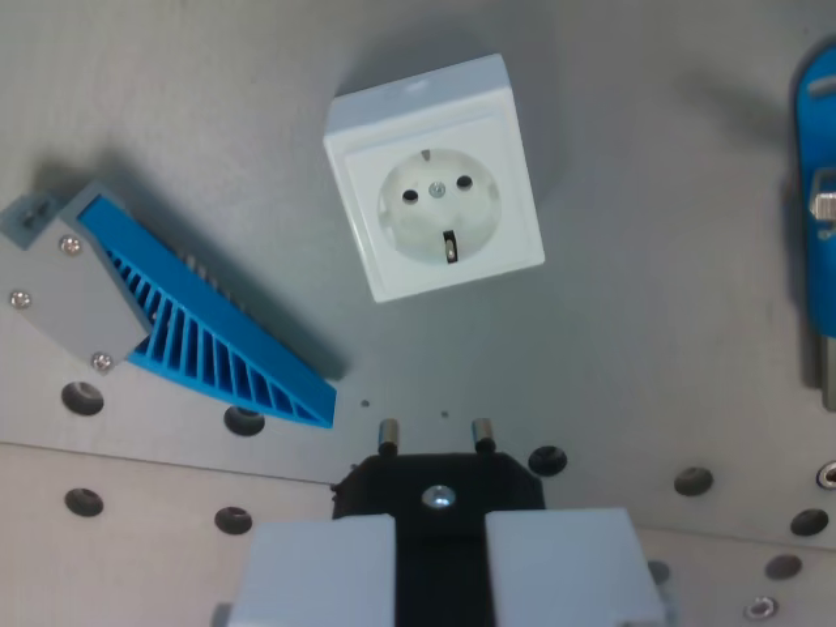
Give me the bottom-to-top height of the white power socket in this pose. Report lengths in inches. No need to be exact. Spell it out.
Two inches
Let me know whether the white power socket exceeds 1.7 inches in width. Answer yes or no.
Yes
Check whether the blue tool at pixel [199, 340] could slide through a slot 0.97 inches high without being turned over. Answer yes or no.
No
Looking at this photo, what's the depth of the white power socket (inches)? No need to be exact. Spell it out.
Ten inches
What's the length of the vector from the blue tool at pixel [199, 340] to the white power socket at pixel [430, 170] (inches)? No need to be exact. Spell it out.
Four inches
